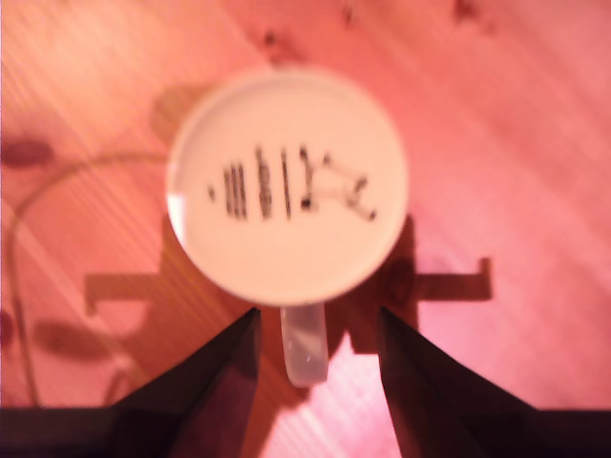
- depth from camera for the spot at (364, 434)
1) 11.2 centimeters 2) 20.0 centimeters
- 2
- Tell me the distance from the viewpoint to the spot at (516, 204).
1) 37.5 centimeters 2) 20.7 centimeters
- 2
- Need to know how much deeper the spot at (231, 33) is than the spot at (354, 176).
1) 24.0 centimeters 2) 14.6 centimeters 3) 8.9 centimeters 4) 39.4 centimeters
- 3
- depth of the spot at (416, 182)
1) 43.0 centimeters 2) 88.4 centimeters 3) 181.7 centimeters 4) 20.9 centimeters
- 4
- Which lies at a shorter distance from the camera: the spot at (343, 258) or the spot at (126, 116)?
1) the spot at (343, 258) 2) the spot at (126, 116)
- 1
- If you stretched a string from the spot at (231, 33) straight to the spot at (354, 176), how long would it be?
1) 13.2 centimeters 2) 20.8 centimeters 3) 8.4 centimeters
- 1
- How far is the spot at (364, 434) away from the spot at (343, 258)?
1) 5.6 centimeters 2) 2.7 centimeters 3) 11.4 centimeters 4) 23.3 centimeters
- 3
